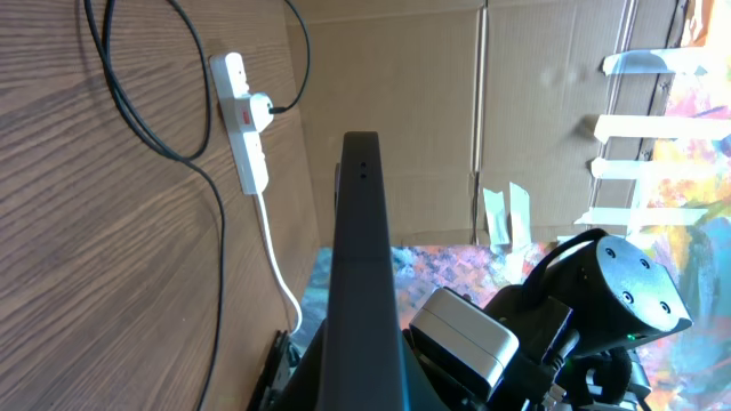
140 centimeters — is the spot at (273, 287) closer than that to the camera?
A. Yes B. No
A
In this picture, how far from the camera is the spot at (185, 256)?
A. 14.4 centimeters B. 24.8 centimeters C. 8.4 centimeters D. 42.6 centimeters
D
From the spot at (147, 384), how far is the spot at (633, 216)?
A. 200.5 centimeters B. 115.0 centimeters
B
How far do you reckon the spot at (444, 228) is from the spot at (211, 88)?
A. 74.0 centimeters B. 143.2 centimeters C. 277.4 centimeters D. 38.2 centimeters
A
What distance separates the spot at (147, 384) from the camera?
A. 22.9 centimeters B. 35.4 centimeters
B
Which is at a greater distance from the camera, the spot at (554, 98) or the spot at (444, 228)?
A. the spot at (554, 98) B. the spot at (444, 228)
B
How far does the spot at (633, 216) lie from the point of view of this shot?
A. 100.3 centimeters B. 184.1 centimeters C. 338.1 centimeters
A
Depth reading at the spot at (211, 88)?
A. 10.0 centimeters B. 49.7 centimeters C. 29.2 centimeters D. 17.1 centimeters
B
